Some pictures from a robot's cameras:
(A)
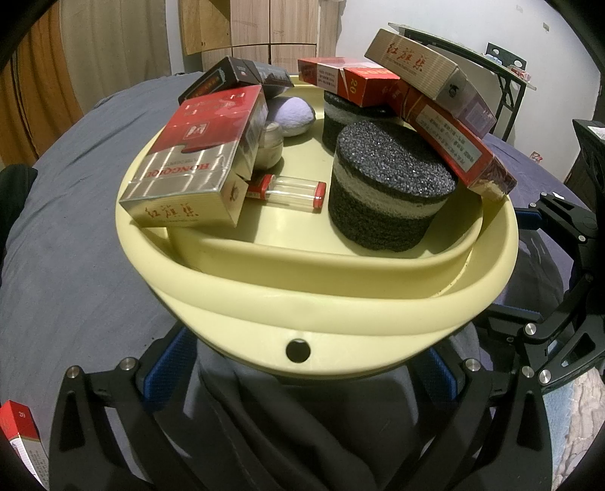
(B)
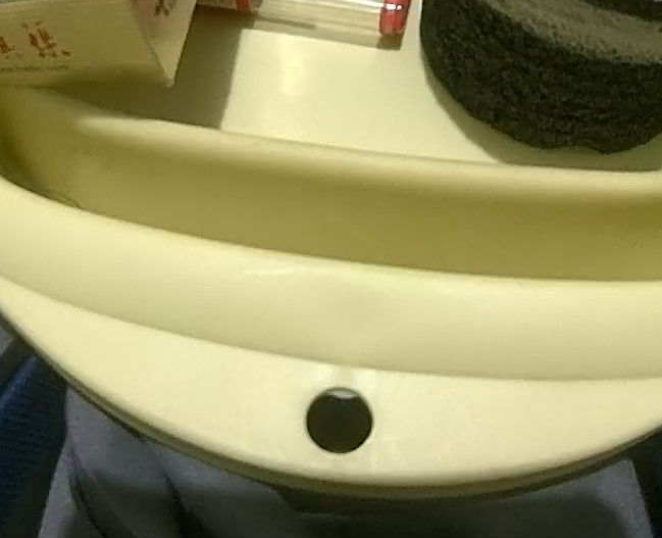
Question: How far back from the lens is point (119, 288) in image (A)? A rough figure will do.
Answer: It's 12 cm away.

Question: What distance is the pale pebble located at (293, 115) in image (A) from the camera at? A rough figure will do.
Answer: About 17 cm from the camera.

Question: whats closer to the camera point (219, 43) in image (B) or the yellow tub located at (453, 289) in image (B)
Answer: The yellow tub located at (453, 289) in image (B), by the look of it.

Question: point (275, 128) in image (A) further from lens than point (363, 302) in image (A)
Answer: yes

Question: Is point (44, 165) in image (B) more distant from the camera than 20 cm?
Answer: no

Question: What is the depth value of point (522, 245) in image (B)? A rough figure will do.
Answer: The depth is 9 cm.

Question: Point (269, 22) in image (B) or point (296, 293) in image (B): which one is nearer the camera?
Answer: Point (296, 293) in image (B) is closer to the camera.

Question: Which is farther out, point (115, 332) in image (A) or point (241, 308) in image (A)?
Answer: Point (115, 332) in image (A) is further away.

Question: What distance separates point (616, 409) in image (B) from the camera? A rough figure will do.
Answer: Point (616, 409) in image (B) sits about 7 cm away.

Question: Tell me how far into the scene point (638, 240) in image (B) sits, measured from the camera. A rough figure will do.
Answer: I'd say 9 cm.

